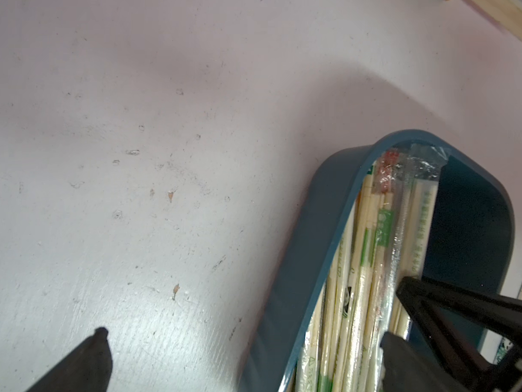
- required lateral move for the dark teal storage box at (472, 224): Right
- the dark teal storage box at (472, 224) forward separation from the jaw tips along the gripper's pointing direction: 14.1 cm
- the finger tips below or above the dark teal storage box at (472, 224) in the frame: Below
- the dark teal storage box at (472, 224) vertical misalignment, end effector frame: 4.4 cm down
